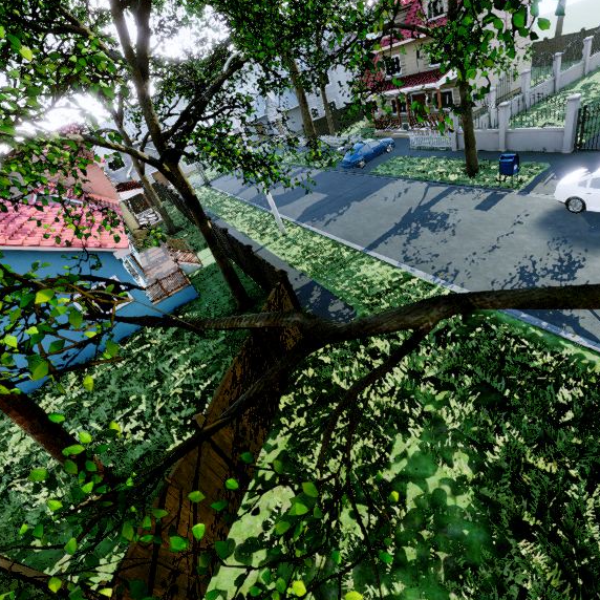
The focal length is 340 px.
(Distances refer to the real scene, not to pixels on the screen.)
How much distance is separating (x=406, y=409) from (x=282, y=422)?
11.0 feet

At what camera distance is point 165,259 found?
69.3 ft

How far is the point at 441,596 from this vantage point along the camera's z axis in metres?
5.31

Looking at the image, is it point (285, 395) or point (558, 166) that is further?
point (558, 166)

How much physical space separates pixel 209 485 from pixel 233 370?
7.95 ft

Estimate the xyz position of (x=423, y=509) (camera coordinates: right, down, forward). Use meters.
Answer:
(2.40, 4.07, 6.37)

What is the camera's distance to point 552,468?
612 cm

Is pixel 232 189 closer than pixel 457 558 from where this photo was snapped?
No

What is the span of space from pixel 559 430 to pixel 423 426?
8.68 ft

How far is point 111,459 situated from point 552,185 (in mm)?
20070

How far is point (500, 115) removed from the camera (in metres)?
18.0

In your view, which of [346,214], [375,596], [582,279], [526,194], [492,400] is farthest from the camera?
[346,214]

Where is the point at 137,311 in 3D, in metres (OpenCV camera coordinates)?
(-7.58, 0.53, 16.05)

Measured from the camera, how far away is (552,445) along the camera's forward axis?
6334 mm

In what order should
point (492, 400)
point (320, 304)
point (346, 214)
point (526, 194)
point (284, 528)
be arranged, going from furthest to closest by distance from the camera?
point (346, 214), point (526, 194), point (320, 304), point (492, 400), point (284, 528)

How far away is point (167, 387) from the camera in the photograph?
39.7 feet

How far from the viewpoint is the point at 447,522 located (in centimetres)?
606

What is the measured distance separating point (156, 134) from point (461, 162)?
16735 millimetres

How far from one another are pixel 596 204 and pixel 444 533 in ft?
40.7

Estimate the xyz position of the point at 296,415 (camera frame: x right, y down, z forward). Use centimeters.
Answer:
(-9, 318, 916)

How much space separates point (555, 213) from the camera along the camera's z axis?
42.0 ft

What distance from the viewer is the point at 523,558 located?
5.40 meters

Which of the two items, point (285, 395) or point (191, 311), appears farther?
point (191, 311)
